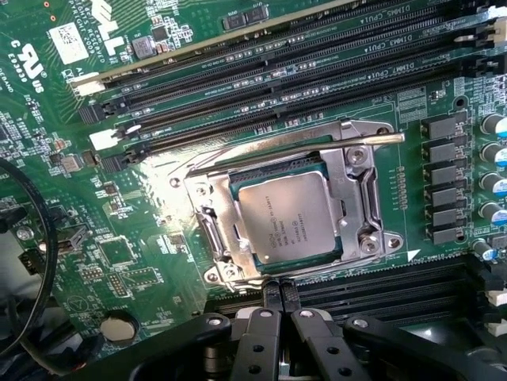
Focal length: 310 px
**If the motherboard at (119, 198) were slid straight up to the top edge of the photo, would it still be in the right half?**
no

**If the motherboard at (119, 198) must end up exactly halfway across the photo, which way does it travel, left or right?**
right

